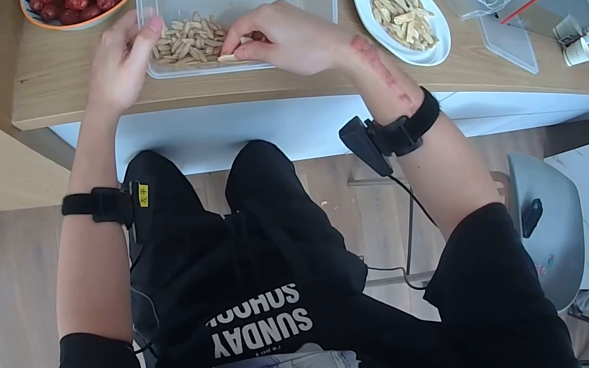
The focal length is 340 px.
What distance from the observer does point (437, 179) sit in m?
0.310

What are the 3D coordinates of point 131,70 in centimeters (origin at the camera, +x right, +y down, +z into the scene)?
(-15.7, -11.0, 28.4)

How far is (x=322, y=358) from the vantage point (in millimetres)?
293

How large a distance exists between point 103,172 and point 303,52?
0.756 ft

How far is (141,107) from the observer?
1.246 ft

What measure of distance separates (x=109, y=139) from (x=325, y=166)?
110.1 cm

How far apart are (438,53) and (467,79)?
8.3cm

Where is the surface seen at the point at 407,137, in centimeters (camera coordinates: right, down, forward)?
(10.8, -4.2, 30.4)

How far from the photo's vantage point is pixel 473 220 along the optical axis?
1.001ft

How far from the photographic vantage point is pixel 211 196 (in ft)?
3.899

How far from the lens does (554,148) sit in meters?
1.970

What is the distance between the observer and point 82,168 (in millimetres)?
289

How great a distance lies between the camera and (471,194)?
30.1 cm

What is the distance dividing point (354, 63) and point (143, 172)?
49.0 cm

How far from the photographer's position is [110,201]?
0.999 feet

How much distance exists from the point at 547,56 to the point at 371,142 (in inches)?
28.75

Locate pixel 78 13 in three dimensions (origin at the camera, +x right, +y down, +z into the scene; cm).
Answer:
(-26.2, -20.9, 30.9)

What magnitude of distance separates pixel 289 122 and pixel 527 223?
664 millimetres
